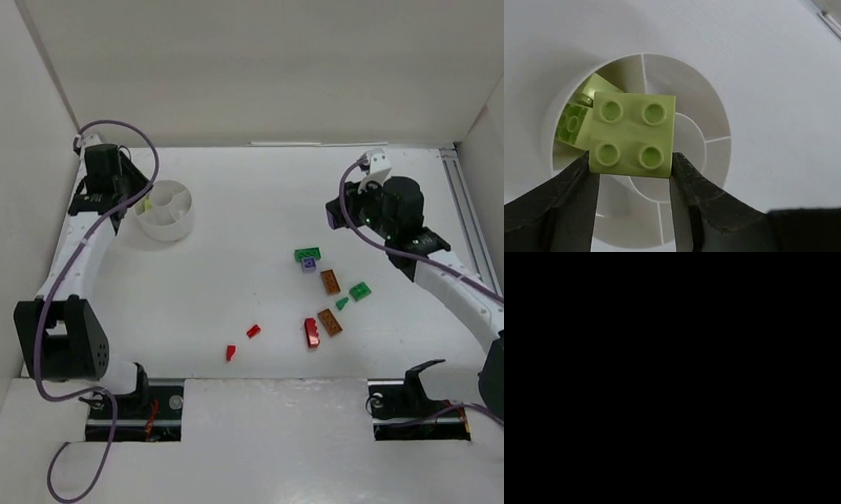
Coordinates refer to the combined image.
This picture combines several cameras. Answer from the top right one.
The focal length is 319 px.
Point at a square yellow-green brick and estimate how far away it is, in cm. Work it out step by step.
Location: (632, 133)
Endpoints: (591, 131), (672, 137)
Size in pixels = √((672 - 591)² + (137 - 131)²) = 81 px
Real size ≈ 3.3 cm
Depth = focal length × real size / size in pixels = 319 × 3.3 / 81 = 13.0 cm
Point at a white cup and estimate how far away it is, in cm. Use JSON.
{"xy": [701, 107], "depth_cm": 26.0}
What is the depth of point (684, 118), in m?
0.214
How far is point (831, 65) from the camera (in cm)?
45.4
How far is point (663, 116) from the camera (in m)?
0.127
